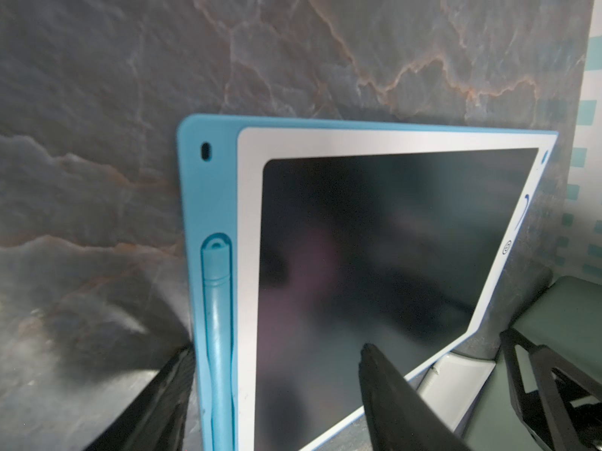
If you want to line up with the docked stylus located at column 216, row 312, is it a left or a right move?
left
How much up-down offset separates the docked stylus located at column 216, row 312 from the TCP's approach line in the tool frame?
21 millimeters up
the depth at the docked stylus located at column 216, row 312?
around 88 millimeters
